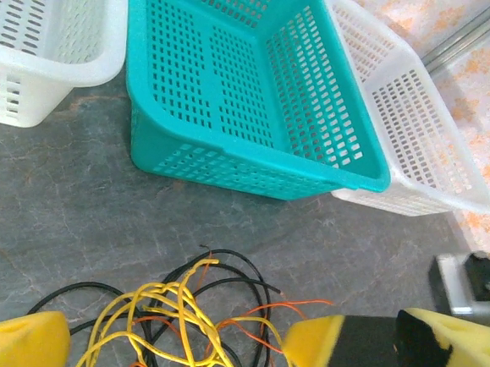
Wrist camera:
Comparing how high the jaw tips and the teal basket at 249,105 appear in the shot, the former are lower.
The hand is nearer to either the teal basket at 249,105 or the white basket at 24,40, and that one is the white basket.
